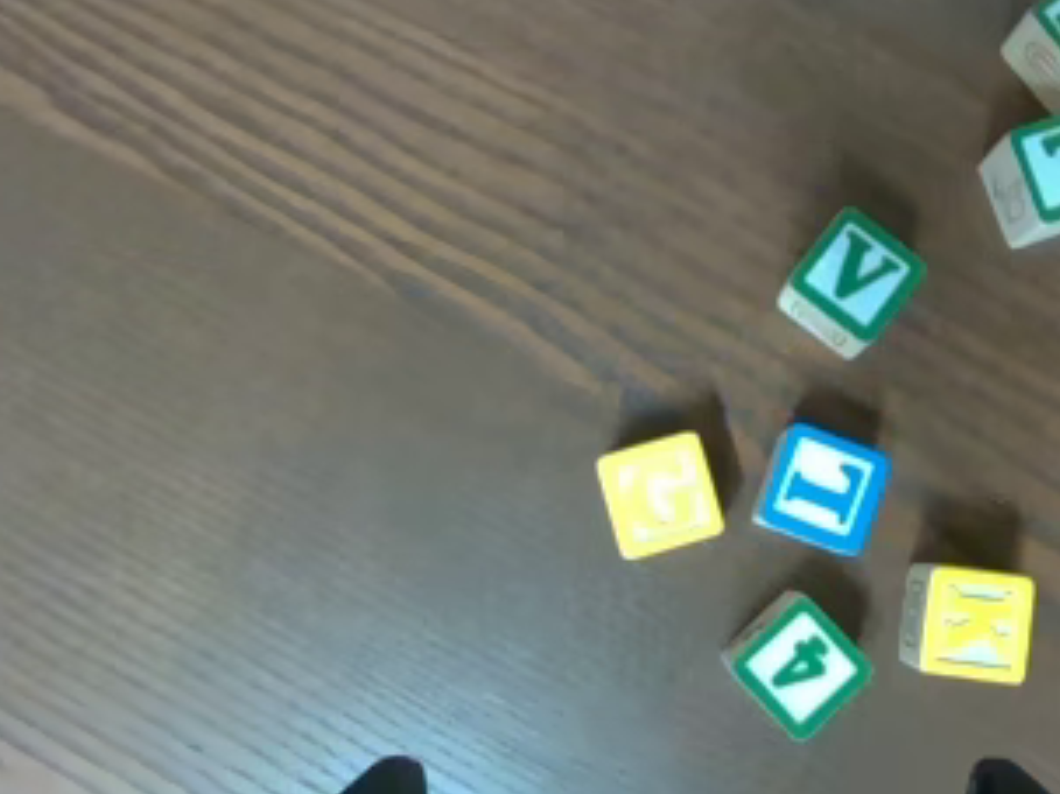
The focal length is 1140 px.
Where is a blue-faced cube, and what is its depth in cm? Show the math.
Location: (827, 473)
Edges: (772, 472), (874, 508)
Span in the image = √((874 - 772)² + (508 - 472)²) = 108 px
Physical span ≈ 3.1 cm
Depth = focal length × physical span / span in the image = 1140 × 3.1 / 108 = 32.7 cm
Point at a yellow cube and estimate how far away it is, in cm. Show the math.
Location: (655, 477)
Edges: (646, 446), (675, 547)
Span in the image = √((675 - 646)² + (547 - 446)²) = 105 px
Physical span ≈ 3.0 cm
Depth = focal length × physical span / span in the image = 1140 × 3.0 / 105 = 32.6 cm
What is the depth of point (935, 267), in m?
0.361
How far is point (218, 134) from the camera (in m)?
0.357
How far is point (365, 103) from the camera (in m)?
0.360
